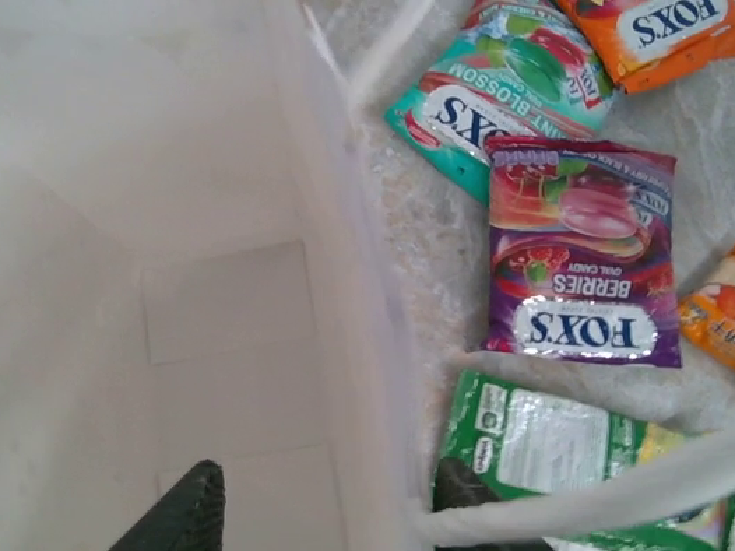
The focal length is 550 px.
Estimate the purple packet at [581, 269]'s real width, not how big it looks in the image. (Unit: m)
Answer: Roughly 0.114 m
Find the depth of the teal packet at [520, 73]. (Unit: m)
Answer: Roughly 0.365 m
